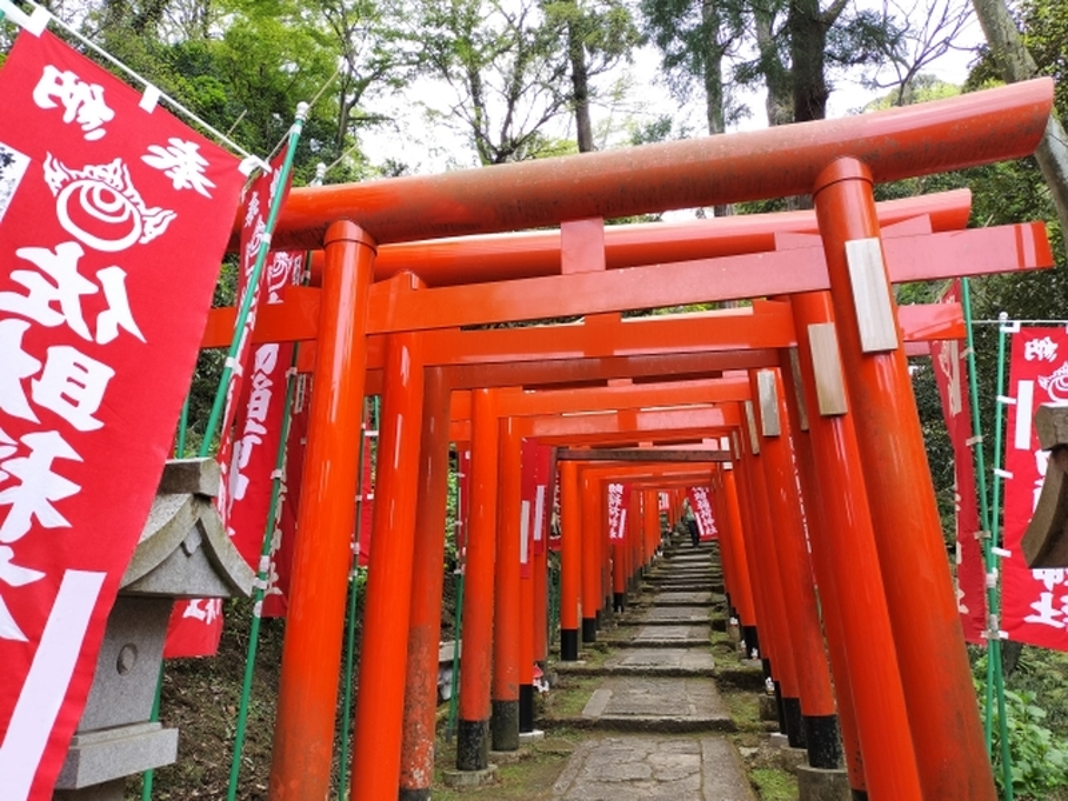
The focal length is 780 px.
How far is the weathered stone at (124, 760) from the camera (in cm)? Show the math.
Endpoints: (63, 767), (178, 738)
Actual size ≈ 36.0 cm
Apparent size = √((178 - 63)² + (767 - 738)²) = 119 px
Depth = focal length × actual size / apparent size = 780 × 36.0 / 119 = 236.0 cm
